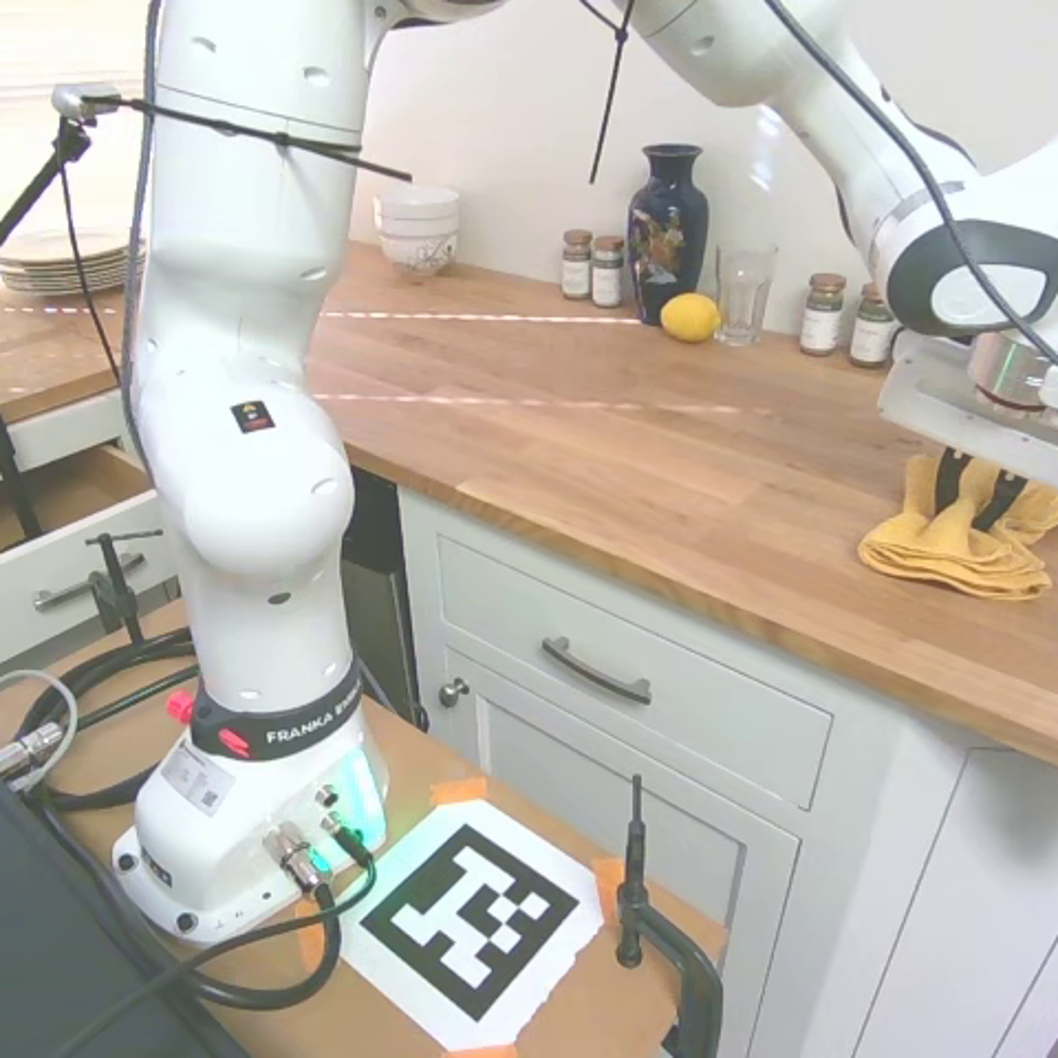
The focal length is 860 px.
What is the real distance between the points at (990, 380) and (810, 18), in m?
0.309
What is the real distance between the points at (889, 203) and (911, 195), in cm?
1.8
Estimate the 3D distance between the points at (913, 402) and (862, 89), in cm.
25.4
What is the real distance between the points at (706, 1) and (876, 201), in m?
0.230
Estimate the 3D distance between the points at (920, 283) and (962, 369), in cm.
14.5
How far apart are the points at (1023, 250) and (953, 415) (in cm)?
18.4
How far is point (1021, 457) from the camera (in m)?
0.686
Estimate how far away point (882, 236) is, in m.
0.601
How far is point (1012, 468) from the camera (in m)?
0.698
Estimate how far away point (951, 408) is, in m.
0.708
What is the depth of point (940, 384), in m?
0.707
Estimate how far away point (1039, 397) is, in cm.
63.1
